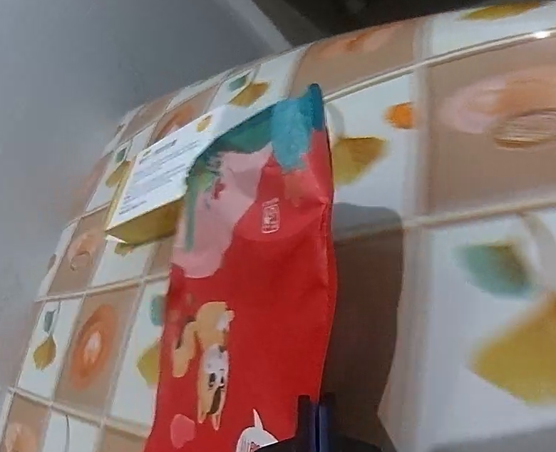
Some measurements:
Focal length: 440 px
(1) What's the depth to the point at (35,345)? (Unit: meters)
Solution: approximately 0.372 m
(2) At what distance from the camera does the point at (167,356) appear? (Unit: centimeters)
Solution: approximately 18.7 cm
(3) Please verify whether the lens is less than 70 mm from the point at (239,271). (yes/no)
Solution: no
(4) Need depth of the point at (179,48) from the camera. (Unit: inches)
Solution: approximately 30.4 in
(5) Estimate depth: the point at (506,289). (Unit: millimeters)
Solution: approximately 129 mm
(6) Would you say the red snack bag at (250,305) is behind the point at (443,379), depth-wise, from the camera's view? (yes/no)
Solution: yes
